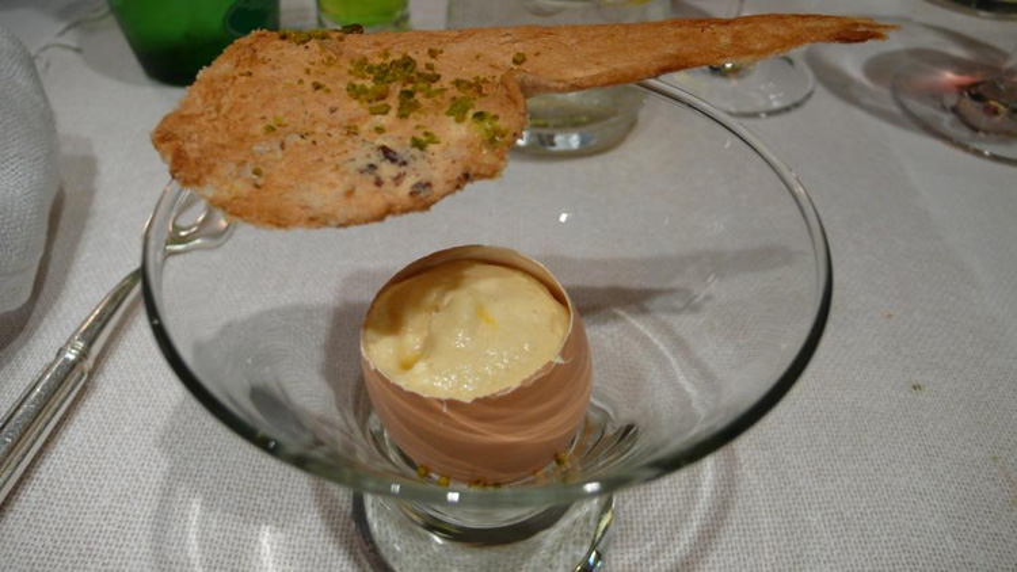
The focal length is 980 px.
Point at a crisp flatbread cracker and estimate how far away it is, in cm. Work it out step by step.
Pixel: (418, 107)
Opposite edges: (163, 156), (890, 26)
Size in the image = √((890 − 163)² + (156 − 26)²) = 739 px
Physical size ≈ 13.8 cm
Depth = focal length × physical size / size in the image = 980 × 13.8 / 739 = 18.3 cm
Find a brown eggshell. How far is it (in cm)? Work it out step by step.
Pixel: (494, 416)
Opposite edges: (415, 460), (581, 321)
Size in the image = √((581 − 415)² + (460 − 321)²) = 217 px
Physical size ≈ 4.3 cm
Depth = focal length × physical size / size in the image = 980 × 4.3 / 217 = 19.4 cm
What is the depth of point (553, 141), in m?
0.29
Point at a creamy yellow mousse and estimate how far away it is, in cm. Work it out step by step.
Pixel: (465, 331)
Opposite edges: (362, 339), (568, 320)
Size in the image = √((568 − 362)² + (339 − 320)²) = 207 px
Physical size ≈ 4.3 cm
Depth = focal length × physical size / size in the image = 980 × 4.3 / 207 = 20.4 cm
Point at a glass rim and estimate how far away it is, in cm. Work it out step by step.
Pixel: (510, 492)
Opposite edges: (206, 405), (825, 324)
Size in the image = √((825 − 206)² + (405 − 324)²) = 624 px
Physical size ≈ 10.6 cm
Depth = focal length × physical size / size in the image = 980 × 10.6 / 624 = 16.6 cm
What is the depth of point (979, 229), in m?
0.29
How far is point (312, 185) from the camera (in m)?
0.17
